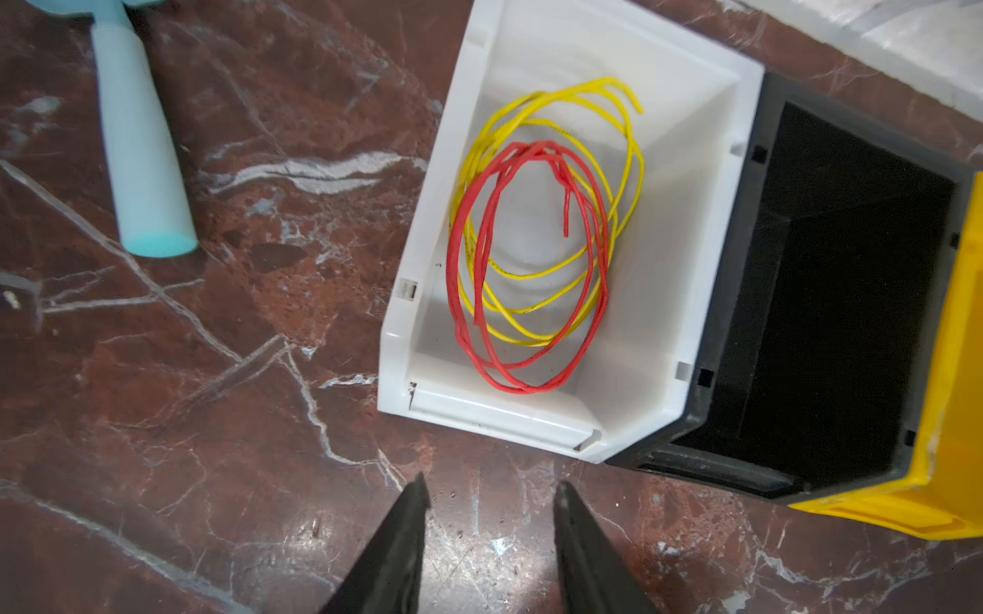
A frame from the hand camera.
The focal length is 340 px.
Depth-wise, along the approach, the white bin near column 420, row 213 lies in front of the fingers by 6.2 cm.
The horizontal offset in the image from the tool tip to the white bin near column 420, row 213 is 2.3 cm to the left.
